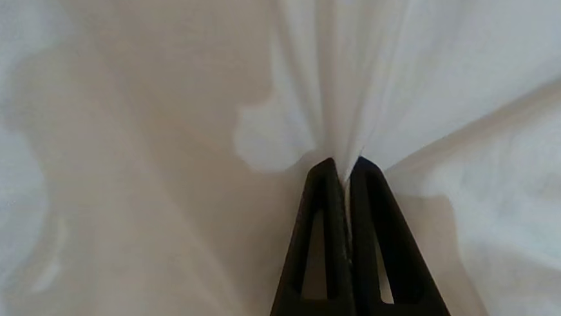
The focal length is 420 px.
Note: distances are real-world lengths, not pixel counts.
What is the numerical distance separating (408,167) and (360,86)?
0.120 feet

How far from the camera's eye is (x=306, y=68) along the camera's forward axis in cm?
14.9

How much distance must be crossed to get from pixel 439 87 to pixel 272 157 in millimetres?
66

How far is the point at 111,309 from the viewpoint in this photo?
0.495 ft

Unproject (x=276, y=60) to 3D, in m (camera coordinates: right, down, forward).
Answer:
(-0.001, -0.034, 0.151)

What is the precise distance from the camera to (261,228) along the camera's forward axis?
0.486 feet

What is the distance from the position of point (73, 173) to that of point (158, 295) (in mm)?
53

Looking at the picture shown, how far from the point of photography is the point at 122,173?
0.499 ft

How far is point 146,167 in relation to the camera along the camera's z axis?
152 millimetres

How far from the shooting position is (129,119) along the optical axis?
0.15 metres

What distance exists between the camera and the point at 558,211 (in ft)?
0.50

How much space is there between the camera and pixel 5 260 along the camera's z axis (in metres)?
0.15

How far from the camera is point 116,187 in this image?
15.2cm

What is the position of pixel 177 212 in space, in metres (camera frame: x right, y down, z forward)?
(-0.037, 0.020, 0.152)

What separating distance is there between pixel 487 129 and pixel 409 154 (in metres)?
0.03

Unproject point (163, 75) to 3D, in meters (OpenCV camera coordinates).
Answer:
(-0.040, -0.028, 0.151)

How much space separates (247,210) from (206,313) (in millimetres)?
41
